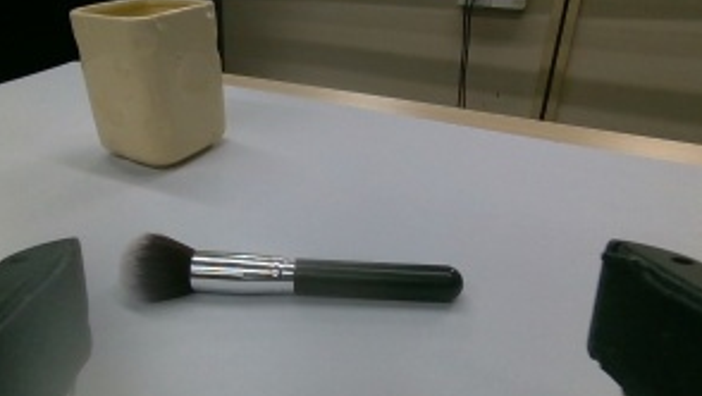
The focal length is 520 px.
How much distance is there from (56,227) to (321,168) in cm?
18.3

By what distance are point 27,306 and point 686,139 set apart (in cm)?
159.9

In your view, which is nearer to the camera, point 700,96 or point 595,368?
point 595,368

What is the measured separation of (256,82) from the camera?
2.086ft

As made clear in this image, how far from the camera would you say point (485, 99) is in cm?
153.6

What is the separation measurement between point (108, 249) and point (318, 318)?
134 mm

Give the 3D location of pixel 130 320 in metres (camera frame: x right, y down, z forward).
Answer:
(-0.105, 0.058, 0.233)

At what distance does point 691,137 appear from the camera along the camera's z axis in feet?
4.574

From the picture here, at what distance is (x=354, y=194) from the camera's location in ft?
1.132

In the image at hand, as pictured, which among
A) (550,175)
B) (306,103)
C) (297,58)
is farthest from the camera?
(297,58)

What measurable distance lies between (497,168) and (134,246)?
254 mm

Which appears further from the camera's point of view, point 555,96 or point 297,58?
point 297,58

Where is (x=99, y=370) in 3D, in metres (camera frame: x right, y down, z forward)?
(-0.107, 0.074, 0.206)

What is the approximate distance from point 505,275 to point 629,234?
86 mm

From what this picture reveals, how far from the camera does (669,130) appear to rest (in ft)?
4.615

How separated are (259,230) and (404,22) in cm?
134.6

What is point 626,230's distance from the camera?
313 millimetres

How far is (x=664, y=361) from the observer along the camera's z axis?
76 mm

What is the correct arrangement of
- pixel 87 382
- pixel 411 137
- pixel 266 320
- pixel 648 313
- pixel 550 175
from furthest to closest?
pixel 411 137 > pixel 550 175 > pixel 266 320 > pixel 87 382 > pixel 648 313

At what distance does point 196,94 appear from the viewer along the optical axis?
372 mm

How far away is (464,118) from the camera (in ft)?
1.712

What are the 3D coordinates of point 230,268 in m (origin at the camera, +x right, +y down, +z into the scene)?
(-0.059, 0.034, 0.246)

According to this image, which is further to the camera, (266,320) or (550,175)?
(550,175)
